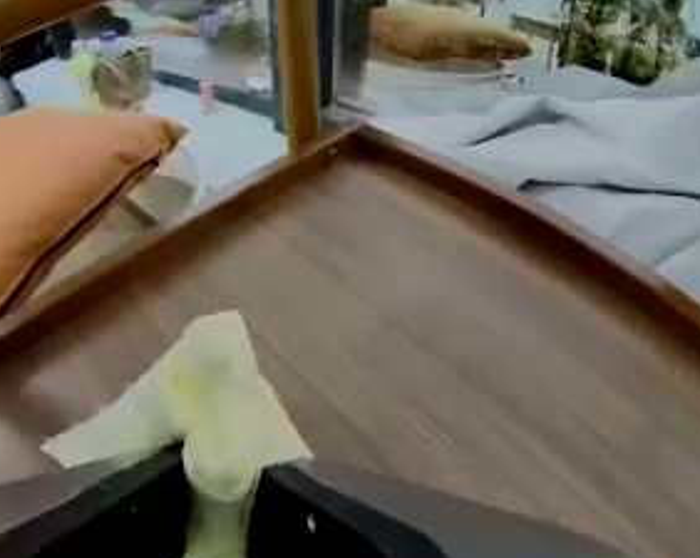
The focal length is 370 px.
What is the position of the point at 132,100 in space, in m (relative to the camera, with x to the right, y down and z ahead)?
(-0.587, -0.527, 0.880)

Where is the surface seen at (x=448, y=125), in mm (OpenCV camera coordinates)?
(170, -249, 622)

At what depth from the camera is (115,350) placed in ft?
0.42

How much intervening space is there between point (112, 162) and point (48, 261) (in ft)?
0.56

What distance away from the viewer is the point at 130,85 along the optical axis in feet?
2.79

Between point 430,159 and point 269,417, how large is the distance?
0.529ft

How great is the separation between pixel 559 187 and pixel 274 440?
42.1cm

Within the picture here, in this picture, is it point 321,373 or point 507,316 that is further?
point 507,316

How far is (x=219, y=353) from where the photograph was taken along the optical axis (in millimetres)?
105

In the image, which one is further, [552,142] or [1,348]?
[552,142]

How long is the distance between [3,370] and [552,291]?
0.800 ft

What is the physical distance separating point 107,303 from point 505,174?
42.3 cm

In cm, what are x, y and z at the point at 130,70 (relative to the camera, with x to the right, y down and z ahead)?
(-57.1, -59.9, 83.5)

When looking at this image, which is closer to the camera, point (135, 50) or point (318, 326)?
point (318, 326)

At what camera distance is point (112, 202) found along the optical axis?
431 millimetres

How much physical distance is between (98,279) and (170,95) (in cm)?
107.4

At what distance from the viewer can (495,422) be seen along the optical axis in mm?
132

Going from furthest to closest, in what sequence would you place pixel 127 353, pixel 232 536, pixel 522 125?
1. pixel 522 125
2. pixel 127 353
3. pixel 232 536

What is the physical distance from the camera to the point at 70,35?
126.0 centimetres

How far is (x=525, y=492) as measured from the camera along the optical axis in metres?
0.12

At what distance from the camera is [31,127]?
405 mm

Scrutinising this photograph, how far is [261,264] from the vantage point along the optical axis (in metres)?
0.17

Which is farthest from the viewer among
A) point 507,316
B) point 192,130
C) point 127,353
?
point 192,130
